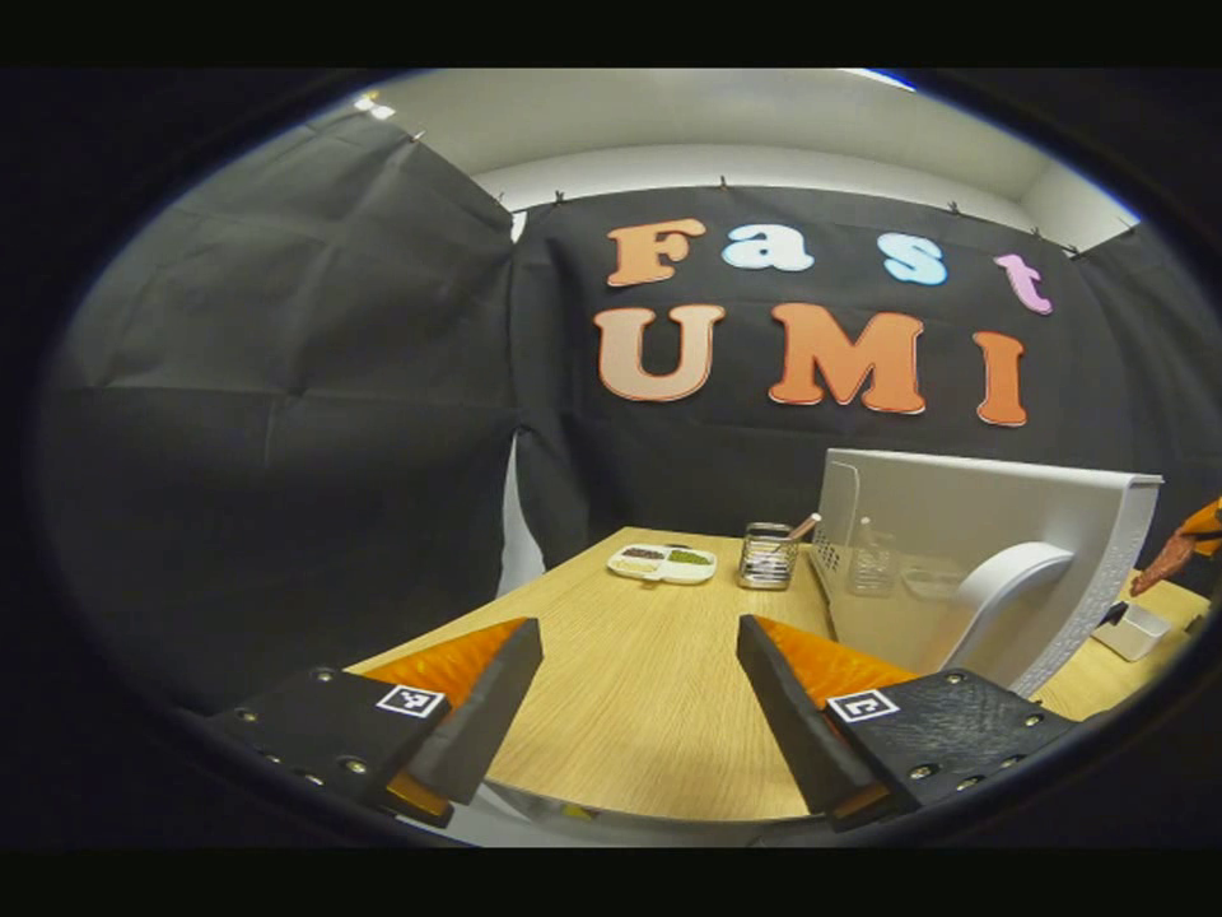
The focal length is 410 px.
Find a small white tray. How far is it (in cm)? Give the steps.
Pixel: (639, 568)
Opposite edges: (609, 559), (716, 567)
Size in the image = √((716 − 609)² + (567 − 559)²) = 107 px
Physical size ≈ 17.1 cm
Distance = focal length × physical size / size in the image = 410 × 17.1 / 107 = 65.5 cm
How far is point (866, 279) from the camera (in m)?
0.79
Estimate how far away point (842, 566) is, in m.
0.43
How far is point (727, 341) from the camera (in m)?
0.90
